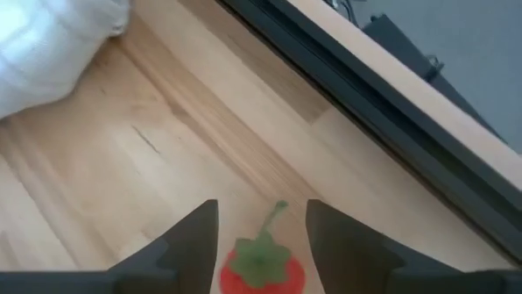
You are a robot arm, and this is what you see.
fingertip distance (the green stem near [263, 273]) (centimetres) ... 3.2
